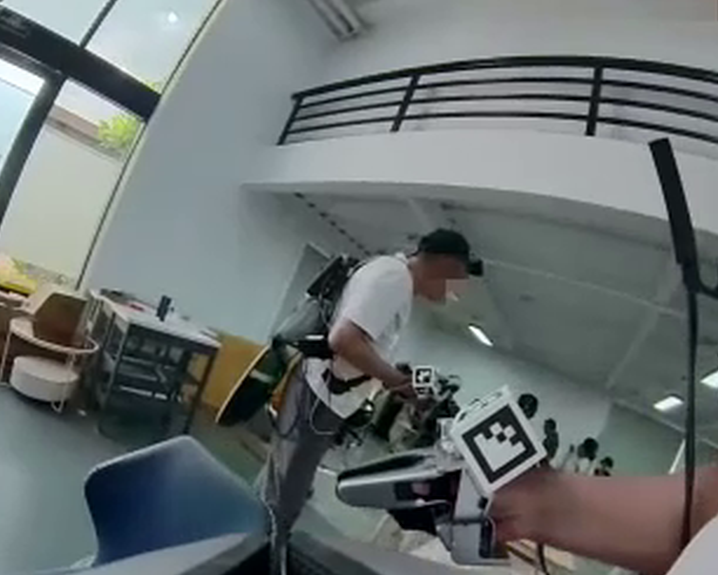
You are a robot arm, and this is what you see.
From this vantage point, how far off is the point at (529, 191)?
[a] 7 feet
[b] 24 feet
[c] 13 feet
a

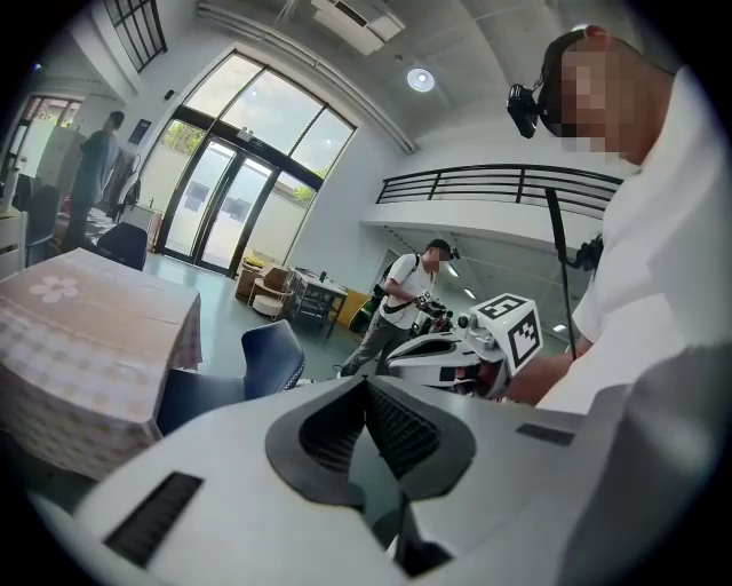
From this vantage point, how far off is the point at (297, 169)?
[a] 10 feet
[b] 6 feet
a

